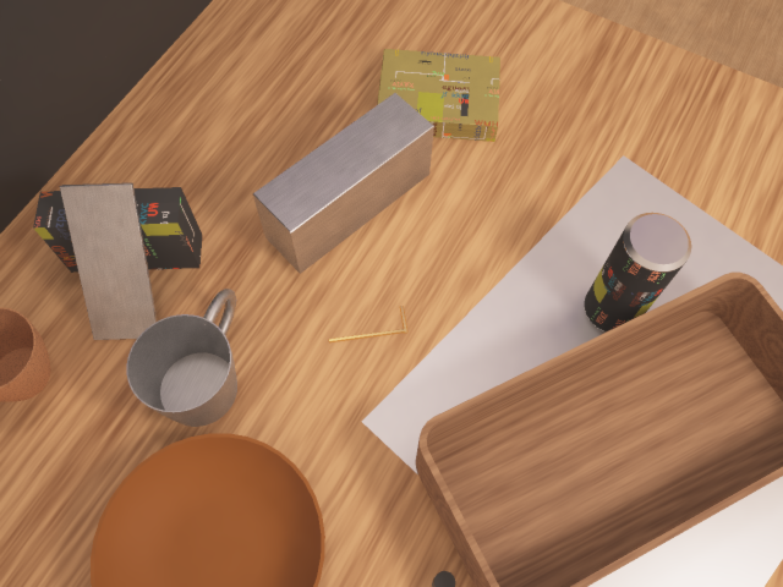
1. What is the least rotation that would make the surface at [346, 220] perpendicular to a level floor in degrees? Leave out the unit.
0
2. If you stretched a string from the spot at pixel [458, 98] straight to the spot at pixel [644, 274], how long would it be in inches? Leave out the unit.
11.7
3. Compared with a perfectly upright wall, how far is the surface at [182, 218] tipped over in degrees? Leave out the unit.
2
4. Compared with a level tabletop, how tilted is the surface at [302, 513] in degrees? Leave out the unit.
46
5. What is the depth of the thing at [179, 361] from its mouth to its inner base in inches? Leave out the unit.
2.6
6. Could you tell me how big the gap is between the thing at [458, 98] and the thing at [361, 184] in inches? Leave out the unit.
0.4
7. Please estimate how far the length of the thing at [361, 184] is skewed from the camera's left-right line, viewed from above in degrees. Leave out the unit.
42
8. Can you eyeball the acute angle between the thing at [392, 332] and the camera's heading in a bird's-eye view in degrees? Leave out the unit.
81
